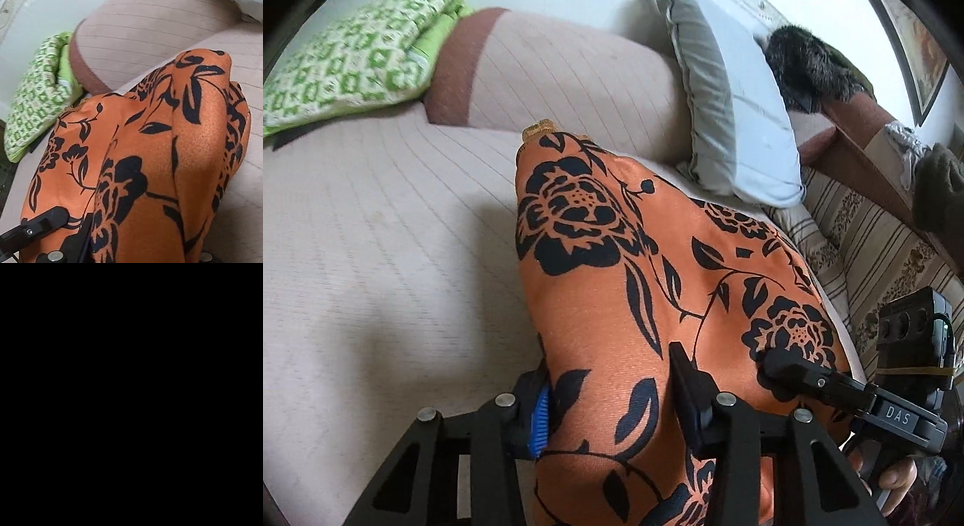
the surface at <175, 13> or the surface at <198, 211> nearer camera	The surface at <198, 211>
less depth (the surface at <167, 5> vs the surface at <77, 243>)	The surface at <77, 243>
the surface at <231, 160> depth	0.089 m
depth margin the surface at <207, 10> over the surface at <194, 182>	0.283 m
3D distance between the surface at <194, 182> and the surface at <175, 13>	0.432 m
